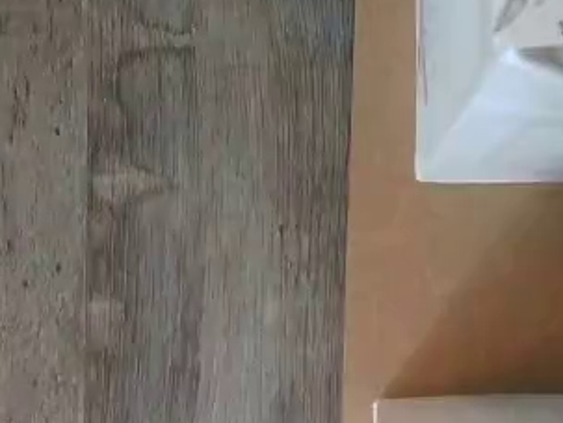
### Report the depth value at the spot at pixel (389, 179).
around 0.325m

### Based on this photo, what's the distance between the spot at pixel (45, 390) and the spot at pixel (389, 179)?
around 0.154m

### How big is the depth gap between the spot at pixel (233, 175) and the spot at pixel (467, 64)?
around 0.220m

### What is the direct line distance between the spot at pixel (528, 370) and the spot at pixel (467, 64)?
around 0.162m

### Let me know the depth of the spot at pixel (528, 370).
around 0.319m

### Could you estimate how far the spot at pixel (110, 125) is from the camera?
around 0.401m

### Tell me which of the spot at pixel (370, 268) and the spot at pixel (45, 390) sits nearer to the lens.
the spot at pixel (370, 268)

